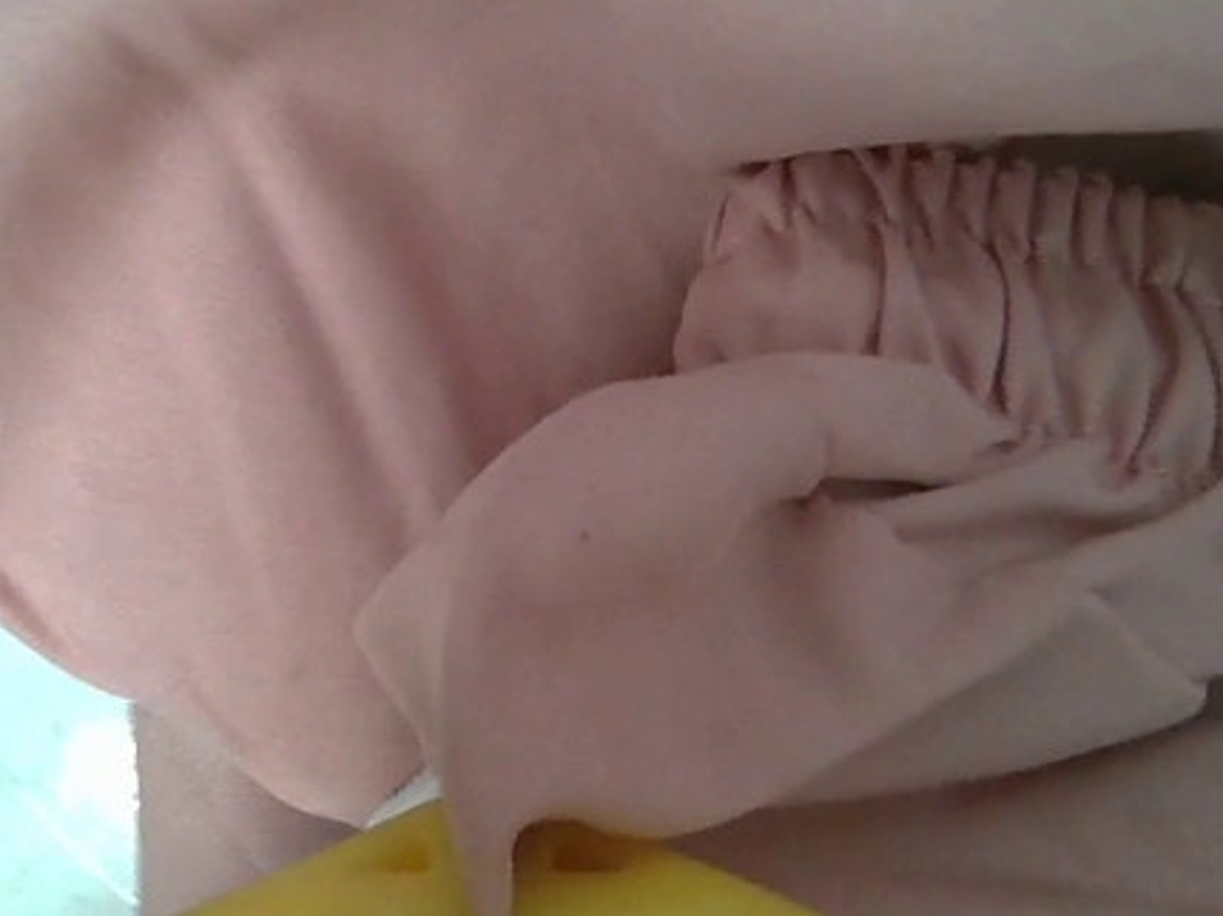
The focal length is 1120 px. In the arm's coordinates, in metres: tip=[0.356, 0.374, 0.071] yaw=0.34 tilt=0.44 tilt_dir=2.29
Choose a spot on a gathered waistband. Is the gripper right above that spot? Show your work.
Gathered waistband: at (1048, 271)
Going straight down, the gripper lands at: (554, 686)
Gap right in the image ≈ 0.049 m
Gap up in the image ≈ 0.049 m
Image right, in the arm's axes = (cos(yaw), sin(yaw)) = (cos(0.34), sin(0.34)) = (0.943, 0.333)
Image up, in the arm's axes = (-sin(yaw), cos(yaw)) = (-0.333, 0.943)
Move = gap right × image right + gap up × image up = 0.049 × (0.943, 0.333) + 0.049 × (-0.333, 0.943) = (0.030, 0.063) m
Target = tip + move = (0.356, 0.374) + (0.030, 0.063) = (0.386, 0.437) m
Distance to move = √(0.030² + 0.063²) = 0.070 m
Lined up (within 0.02 m)? 0.070 ≥ 0.02, so no
